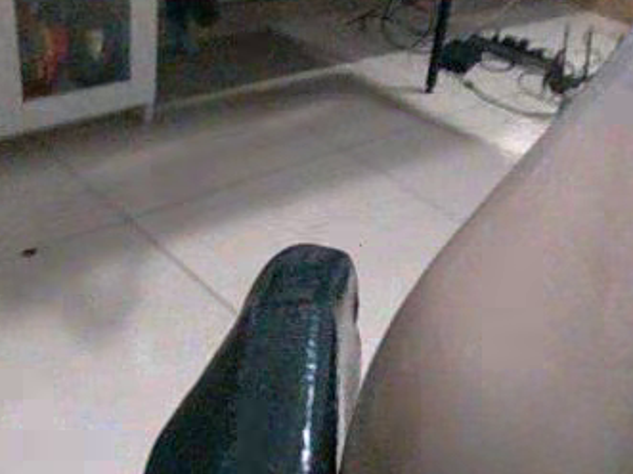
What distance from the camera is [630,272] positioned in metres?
0.062

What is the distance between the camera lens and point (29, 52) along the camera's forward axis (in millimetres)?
1310

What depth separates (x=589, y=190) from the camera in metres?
0.065

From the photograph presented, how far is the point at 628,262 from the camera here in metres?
0.062

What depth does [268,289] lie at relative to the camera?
0.084 meters

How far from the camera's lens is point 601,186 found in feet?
0.211

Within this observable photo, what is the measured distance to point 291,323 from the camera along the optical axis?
0.072 metres
